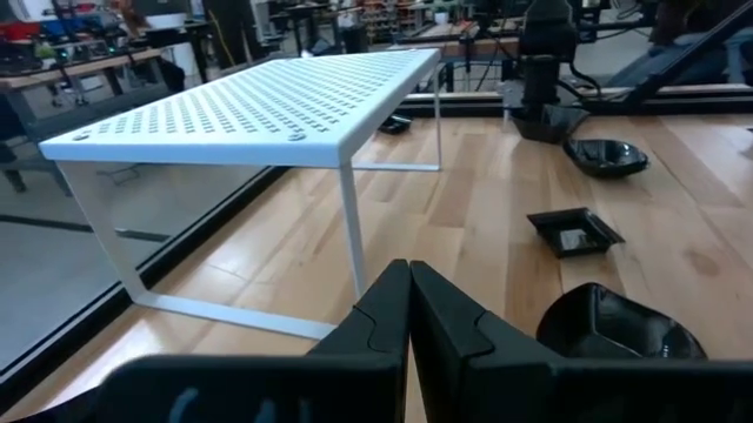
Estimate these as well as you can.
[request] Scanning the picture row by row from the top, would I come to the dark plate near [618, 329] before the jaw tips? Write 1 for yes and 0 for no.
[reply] 0
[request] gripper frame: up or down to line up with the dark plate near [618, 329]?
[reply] down
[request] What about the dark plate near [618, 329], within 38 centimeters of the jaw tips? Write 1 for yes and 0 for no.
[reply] 1
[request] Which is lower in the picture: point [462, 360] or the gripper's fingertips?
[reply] point [462, 360]
